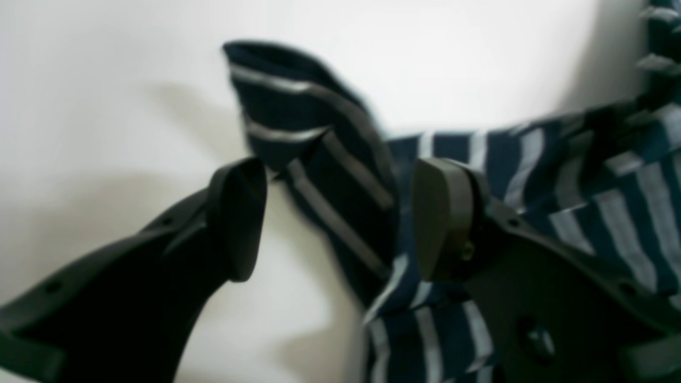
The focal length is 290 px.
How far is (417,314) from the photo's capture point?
0.516 ft

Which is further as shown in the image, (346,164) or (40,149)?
(40,149)

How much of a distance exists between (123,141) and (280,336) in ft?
0.563

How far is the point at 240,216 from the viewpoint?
9.3 cm

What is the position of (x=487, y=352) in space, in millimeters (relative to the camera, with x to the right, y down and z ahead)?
(72, 81, 147)

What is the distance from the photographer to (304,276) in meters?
0.184

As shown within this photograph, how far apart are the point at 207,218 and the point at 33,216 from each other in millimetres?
237

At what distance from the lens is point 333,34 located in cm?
17.4

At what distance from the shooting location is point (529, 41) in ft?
0.523

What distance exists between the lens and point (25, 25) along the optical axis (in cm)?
20.6

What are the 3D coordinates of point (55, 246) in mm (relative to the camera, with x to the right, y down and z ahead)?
(-216, 38, 210)

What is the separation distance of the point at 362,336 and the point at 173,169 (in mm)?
166

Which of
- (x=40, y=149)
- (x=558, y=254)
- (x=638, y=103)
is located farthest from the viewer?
(x=40, y=149)

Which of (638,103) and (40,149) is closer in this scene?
(638,103)

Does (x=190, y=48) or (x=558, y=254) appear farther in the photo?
(x=190, y=48)

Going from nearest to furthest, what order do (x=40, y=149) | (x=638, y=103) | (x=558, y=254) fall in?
(x=558, y=254) < (x=638, y=103) < (x=40, y=149)

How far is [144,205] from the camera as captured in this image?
0.199 m

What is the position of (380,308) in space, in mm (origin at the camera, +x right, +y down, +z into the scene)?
(19, 62, 157)

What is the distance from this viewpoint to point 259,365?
19.1cm

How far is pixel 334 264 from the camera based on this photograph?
18.0cm

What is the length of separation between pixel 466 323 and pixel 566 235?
0.248ft

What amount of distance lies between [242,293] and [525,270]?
0.172 m

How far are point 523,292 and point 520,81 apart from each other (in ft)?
0.453
